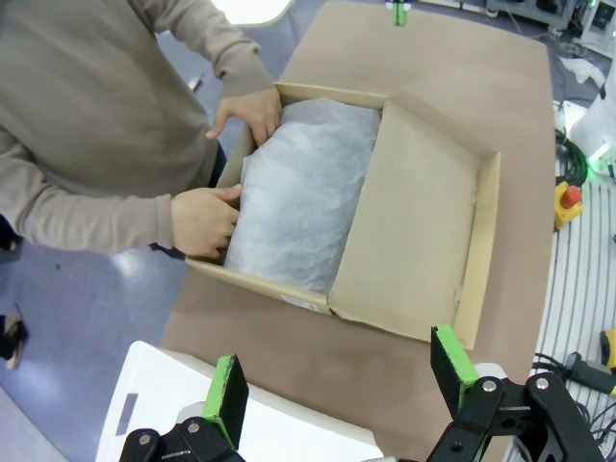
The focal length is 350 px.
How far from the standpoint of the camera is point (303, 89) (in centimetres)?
55.0

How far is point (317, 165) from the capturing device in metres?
0.491

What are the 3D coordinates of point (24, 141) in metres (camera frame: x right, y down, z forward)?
(-0.425, -0.142, 0.386)

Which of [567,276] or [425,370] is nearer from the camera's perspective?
[425,370]

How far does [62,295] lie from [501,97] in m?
2.333

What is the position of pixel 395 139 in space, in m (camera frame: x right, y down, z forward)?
(0.127, -0.142, 0.487)

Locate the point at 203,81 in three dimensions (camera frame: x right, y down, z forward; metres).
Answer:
(-0.653, -0.969, 1.973)

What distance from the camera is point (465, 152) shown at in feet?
1.845

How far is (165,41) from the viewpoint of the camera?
219.6cm

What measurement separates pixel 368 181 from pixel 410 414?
34.3 centimetres

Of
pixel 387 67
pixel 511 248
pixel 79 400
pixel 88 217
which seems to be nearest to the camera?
pixel 88 217

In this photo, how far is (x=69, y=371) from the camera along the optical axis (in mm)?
1595

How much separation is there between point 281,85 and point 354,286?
1.182ft

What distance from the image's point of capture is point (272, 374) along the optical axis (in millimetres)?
509

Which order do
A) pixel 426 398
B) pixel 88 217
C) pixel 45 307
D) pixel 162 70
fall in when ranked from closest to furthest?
pixel 88 217
pixel 426 398
pixel 162 70
pixel 45 307

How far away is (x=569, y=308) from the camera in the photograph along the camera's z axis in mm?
573

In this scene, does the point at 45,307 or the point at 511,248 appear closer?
the point at 511,248

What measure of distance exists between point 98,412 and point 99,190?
1.592 m

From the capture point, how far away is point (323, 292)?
18.71 inches

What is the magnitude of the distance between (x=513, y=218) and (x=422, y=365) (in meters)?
0.292

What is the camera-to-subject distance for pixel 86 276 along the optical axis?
176.4 cm

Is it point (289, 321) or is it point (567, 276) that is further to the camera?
point (567, 276)

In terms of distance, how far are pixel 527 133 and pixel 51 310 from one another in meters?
2.455
